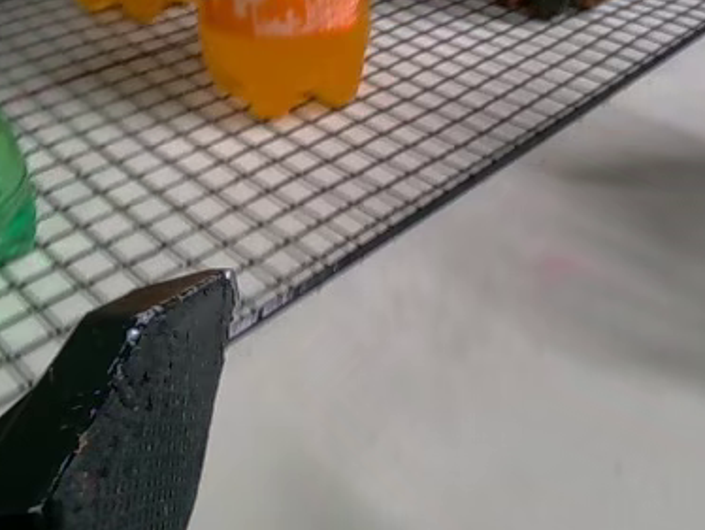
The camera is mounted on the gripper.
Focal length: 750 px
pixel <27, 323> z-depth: 19.5 cm
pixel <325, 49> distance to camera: 25.3 cm
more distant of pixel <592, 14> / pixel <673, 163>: Pixel <592, 14>
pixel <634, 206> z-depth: 22.5 cm
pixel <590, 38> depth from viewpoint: 32.2 cm
